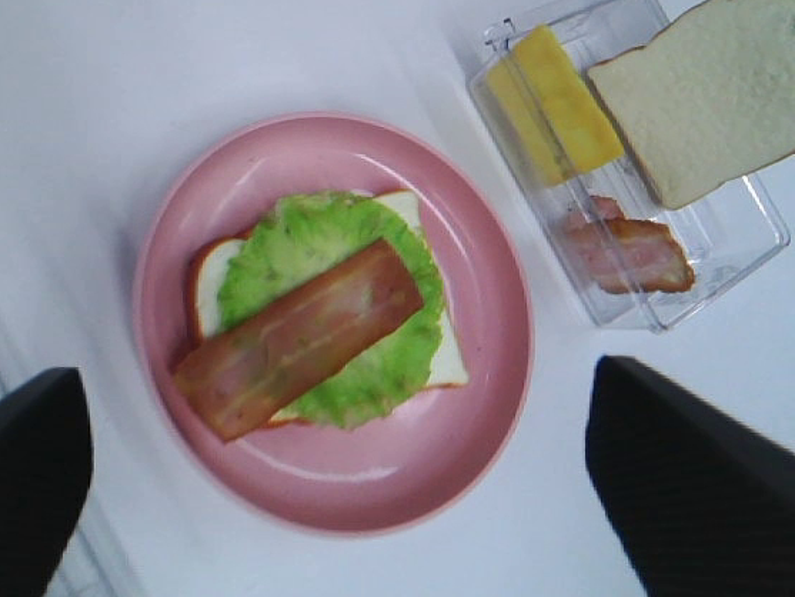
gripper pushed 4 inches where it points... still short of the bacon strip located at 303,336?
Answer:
Yes.
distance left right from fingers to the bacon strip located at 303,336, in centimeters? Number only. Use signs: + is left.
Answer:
+1.2
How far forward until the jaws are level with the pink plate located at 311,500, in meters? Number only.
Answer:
0.166
